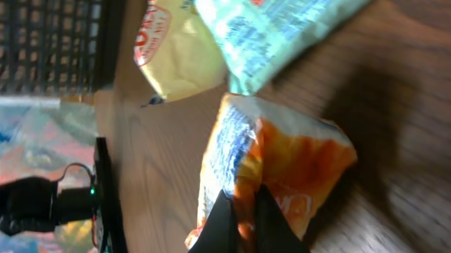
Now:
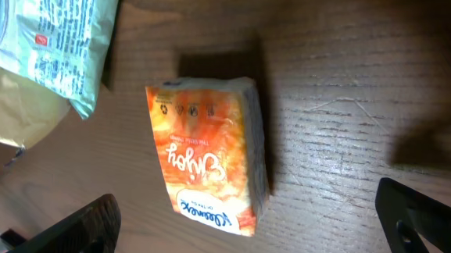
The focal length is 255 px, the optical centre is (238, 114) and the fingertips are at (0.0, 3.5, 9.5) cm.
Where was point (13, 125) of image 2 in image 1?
[169, 71]
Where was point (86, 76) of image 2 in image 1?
[271, 62]
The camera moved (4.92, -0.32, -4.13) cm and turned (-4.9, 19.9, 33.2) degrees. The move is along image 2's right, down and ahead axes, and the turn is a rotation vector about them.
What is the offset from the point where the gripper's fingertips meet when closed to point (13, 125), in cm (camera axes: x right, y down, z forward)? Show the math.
In image 1: (169, 71)
Lens distortion: small, but the parallax is too slight for a reliable depth
Depth by eye ~ 15.0 cm
Right of the camera ~ -13.4 cm
Down from the camera ~ 0.6 cm
From the fingertips = (right, down, depth) - fingertips = (-13.4, 0.6, 15.0) - (0.0, 3.5, 9.5) = (-13.4, -2.9, 5.5) cm
Would closing now pinch that exact spot? no
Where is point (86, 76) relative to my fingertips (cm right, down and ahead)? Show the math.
In image 1: (271, 62)
Lens distortion: small
Corrected for the turn = (271, 62) rotated by (4.9, -19.9, -33.2) degrees = (143, 53)
Disparity in x = 143 - 86 = 57 px
Pixels from centre = 143 - 238 = -95 px
Depth = (focal length * move right - pixels from centre * move ahead) / disparity = (255 * 4.92 - (-95) * (-4.13)) / 57 = (1254.6 - 392.35) / 57 = 862.25 / 57 = 15.1 cm
Right of the camera = (x - centre x) * depth / focal length = (86 - 238) * 15.1 / 255 = -9.0 cm
Down from the camera = (y - centre y) * depth / focal length = (76 - 114) * 15.1 / 255 = -2.3 cm
From the fingertips = (right, down, depth) - fingertips = (-9.0, -2.3, 15.1) - (0.0, 3.5, 9.5) = (-9.0, -5.8, 5.6) cm
Would closing now pinch that exact spot? no
